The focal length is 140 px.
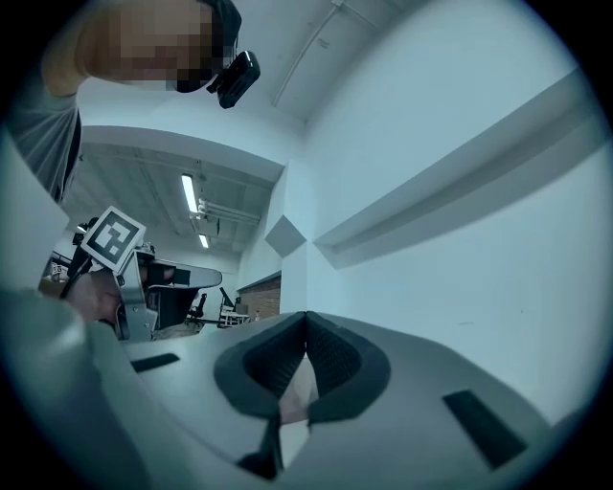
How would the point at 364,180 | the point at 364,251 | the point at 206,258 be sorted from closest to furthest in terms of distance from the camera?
1. the point at 364,180
2. the point at 364,251
3. the point at 206,258

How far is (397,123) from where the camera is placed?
397 millimetres

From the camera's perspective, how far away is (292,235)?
85.7 cm

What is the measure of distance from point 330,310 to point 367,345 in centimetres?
72.9

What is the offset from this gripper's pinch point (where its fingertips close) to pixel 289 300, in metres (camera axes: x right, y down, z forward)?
(-0.092, 0.301, 0.740)

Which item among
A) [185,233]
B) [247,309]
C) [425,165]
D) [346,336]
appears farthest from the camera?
[185,233]

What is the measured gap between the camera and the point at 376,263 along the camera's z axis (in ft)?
1.955

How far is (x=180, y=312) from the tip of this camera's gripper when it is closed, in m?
0.181

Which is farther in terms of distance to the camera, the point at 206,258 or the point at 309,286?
the point at 206,258

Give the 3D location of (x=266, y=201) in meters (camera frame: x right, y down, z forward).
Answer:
(-0.798, -0.829, 2.838)

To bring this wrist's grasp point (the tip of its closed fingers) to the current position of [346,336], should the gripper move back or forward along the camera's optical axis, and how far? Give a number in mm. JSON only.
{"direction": "back", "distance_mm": 35}

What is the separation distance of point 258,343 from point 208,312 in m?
5.713

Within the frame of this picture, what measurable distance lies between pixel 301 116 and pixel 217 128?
3.451 feet

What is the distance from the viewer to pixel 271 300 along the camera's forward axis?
1.785 m

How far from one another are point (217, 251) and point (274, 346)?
20.124ft

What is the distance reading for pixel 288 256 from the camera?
1.013m

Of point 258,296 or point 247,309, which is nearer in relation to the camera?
point 258,296

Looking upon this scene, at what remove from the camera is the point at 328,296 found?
73.8cm

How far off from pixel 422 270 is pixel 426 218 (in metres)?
0.186

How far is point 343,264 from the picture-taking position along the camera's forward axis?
77.8 centimetres

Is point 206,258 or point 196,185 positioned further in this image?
point 206,258

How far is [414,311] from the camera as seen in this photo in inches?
16.01

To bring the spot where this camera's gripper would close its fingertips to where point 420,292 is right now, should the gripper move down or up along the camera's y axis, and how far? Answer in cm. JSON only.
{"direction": "down", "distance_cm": 12.0}

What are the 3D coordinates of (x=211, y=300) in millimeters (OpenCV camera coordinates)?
(-3290, 2017, 4320)

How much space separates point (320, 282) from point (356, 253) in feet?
0.799

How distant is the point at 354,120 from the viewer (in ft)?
2.098

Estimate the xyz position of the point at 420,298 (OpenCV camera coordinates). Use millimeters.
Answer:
(390, 192, 403)
